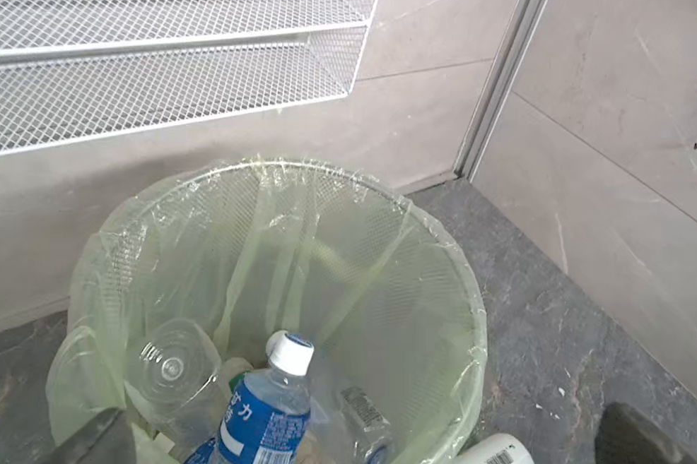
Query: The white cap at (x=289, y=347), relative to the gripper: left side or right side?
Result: left
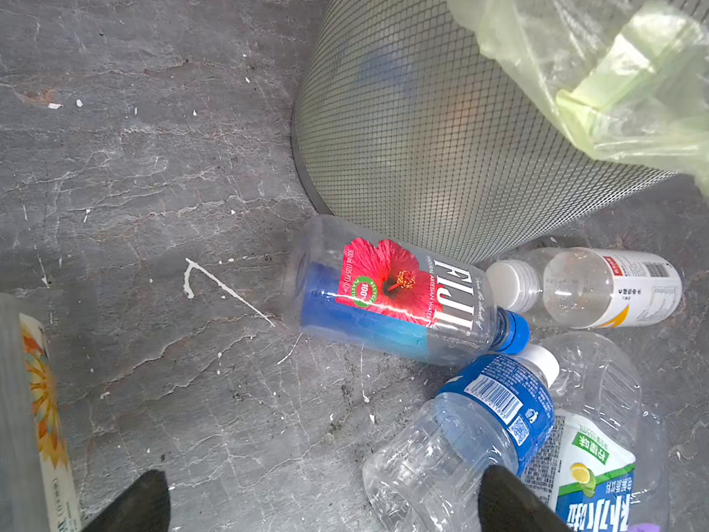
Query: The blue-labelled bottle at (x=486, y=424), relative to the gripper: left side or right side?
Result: right
